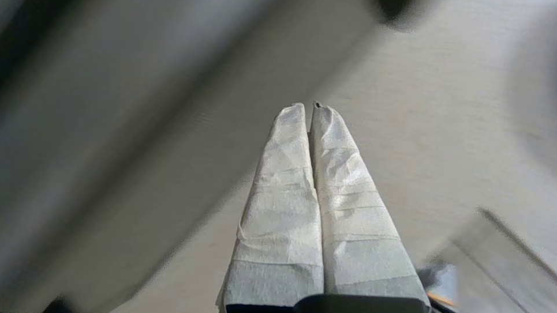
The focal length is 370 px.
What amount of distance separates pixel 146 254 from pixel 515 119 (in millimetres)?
390

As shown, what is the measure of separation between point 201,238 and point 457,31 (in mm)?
328

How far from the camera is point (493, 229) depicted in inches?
13.58

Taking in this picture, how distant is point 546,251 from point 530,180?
6.4cm

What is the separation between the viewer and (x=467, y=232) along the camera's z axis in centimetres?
34.8

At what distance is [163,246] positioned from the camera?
397 mm

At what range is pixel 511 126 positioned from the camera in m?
0.34

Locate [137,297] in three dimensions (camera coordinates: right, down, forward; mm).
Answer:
(-153, 152, 401)

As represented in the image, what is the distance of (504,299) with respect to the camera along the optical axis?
349 millimetres

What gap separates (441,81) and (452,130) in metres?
0.05

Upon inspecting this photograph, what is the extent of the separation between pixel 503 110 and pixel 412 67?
90 mm

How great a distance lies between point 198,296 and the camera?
1.281 ft

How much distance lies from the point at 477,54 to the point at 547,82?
65mm

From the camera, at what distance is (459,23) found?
1.149 ft

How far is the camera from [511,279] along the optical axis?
347 mm

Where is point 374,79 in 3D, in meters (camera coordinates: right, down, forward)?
(0.094, -0.076, 0.364)

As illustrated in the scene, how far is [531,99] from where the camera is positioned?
0.34m

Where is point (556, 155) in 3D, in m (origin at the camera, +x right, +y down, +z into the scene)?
(0.250, -0.001, 0.337)
